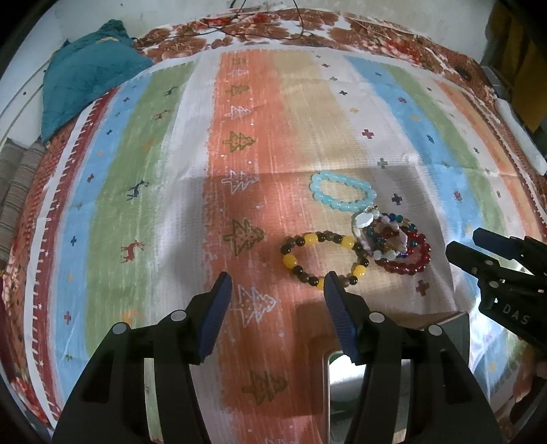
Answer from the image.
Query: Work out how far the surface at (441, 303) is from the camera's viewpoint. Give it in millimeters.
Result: Roughly 179 mm.
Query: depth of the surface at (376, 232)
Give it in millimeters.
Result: Roughly 217 mm.
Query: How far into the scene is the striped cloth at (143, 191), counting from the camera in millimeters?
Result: Roughly 227 mm.
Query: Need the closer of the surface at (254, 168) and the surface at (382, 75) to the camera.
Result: The surface at (254, 168).
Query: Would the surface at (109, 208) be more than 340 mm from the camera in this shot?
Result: No.
